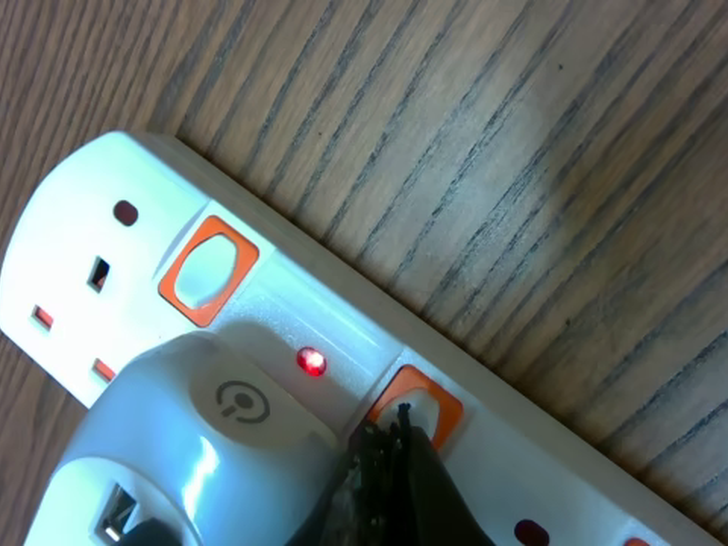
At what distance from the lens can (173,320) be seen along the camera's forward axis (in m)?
0.11

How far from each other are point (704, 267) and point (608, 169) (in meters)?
0.03

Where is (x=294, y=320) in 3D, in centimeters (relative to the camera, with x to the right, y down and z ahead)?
(-1.4, 1.0, 10.6)

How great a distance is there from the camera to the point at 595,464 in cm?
10.0

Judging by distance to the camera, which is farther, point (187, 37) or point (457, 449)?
point (187, 37)

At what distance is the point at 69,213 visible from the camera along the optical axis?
0.12 metres

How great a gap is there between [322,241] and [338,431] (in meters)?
0.05

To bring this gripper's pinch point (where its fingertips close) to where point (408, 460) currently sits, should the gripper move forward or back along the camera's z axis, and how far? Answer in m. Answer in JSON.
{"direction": "back", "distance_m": 0.019}

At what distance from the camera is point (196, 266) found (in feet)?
0.37

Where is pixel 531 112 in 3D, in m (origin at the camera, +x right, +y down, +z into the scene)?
(0.035, -0.034, 0.101)

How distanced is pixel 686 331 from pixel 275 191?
0.328ft

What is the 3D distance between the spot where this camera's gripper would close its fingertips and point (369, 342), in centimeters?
2.2

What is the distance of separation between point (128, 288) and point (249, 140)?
4.6cm

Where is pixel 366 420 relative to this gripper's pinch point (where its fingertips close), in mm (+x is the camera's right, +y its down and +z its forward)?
(-6, -5, 3)

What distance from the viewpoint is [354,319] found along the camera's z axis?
0.10 metres

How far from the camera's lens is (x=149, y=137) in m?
0.12

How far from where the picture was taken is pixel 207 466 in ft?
0.25

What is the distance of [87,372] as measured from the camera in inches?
5.01

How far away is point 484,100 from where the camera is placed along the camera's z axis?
10.5 centimetres

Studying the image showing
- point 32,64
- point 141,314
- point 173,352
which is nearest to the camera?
point 173,352

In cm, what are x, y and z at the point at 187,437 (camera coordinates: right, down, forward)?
(-2.8, 2.6, 7.9)

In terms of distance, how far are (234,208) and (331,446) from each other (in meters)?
0.06

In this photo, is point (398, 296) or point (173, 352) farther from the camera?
point (398, 296)

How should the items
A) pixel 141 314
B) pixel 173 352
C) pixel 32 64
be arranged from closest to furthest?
pixel 173 352
pixel 141 314
pixel 32 64

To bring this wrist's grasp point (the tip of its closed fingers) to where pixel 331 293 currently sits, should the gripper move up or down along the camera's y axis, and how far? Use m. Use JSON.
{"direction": "up", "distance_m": 0.030}

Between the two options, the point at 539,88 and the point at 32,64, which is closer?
the point at 539,88

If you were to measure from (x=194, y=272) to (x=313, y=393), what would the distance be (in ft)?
0.12
